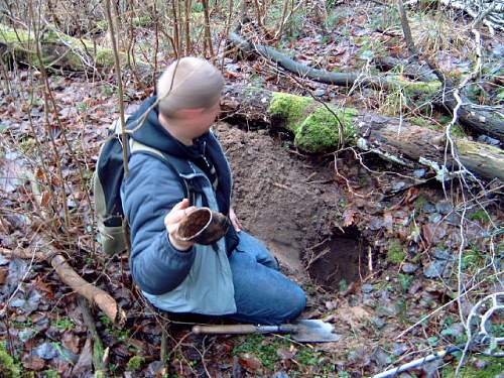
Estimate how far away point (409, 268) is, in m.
3.624
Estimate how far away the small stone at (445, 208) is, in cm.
384.2
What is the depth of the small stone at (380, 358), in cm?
308.2
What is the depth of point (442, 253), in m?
3.569
